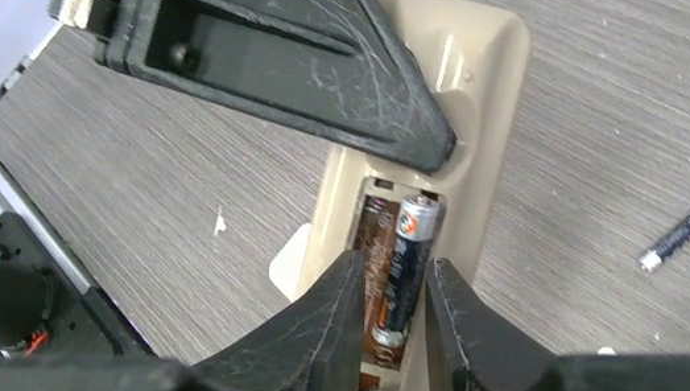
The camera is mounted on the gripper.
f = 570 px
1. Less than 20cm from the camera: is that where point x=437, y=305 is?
yes
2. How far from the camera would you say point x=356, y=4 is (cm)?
Its depth is about 14.8cm.
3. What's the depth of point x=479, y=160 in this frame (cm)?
The camera is 15.4cm from point x=479, y=160.
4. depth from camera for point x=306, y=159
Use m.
Depth: 0.422m.
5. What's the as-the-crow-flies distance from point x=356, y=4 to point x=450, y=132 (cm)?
That's roughly 4.1cm.
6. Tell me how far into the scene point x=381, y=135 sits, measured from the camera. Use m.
Roughly 0.147m.
